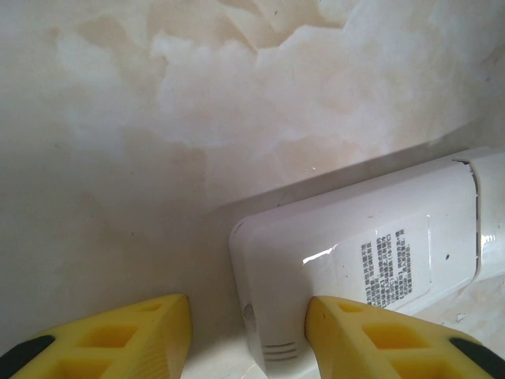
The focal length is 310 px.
**Picture the camera frozen in place: which way must the remote located at (355, 245) move to reach the horizontal centre of the image?
a: right
b: left**
b

**To be horizontally centred in the wrist-camera photo, does the printed label located at (387, 269) need to move right or left?
a: left
b: right**
a

